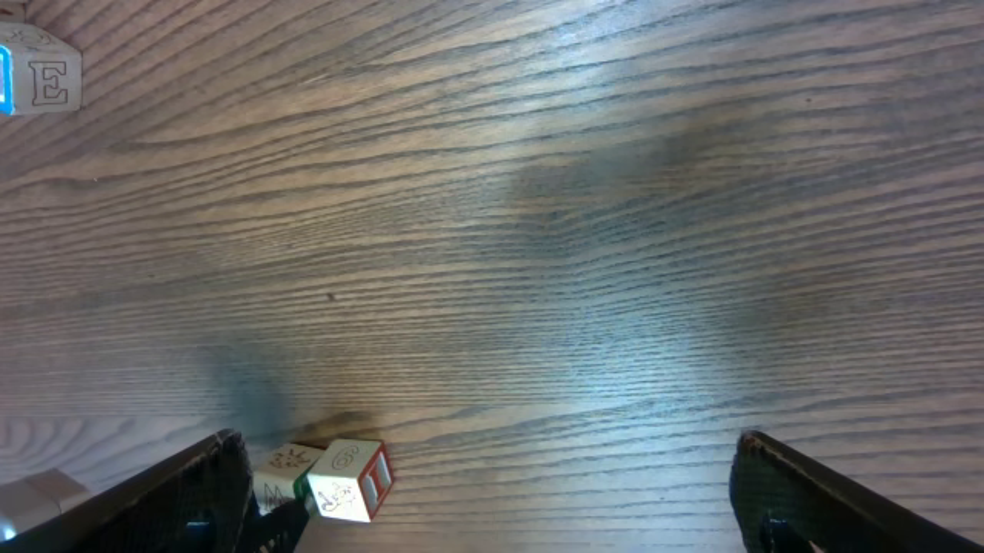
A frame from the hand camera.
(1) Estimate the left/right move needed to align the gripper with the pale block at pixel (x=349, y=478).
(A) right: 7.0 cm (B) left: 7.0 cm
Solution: (B) left: 7.0 cm
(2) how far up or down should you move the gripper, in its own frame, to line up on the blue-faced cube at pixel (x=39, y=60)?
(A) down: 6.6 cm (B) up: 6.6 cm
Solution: (B) up: 6.6 cm
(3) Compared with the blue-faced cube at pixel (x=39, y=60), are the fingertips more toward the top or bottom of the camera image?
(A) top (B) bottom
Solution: (B) bottom
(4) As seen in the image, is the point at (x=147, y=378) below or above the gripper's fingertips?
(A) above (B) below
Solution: (A) above
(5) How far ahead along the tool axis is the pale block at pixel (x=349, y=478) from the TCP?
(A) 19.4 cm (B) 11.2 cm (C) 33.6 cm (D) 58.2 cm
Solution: (B) 11.2 cm
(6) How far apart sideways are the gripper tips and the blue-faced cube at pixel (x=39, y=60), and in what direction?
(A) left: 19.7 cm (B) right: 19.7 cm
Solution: (A) left: 19.7 cm
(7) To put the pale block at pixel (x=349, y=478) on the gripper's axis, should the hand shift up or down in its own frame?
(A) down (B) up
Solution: (A) down
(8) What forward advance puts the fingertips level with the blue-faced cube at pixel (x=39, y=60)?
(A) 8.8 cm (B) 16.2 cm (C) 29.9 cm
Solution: (B) 16.2 cm
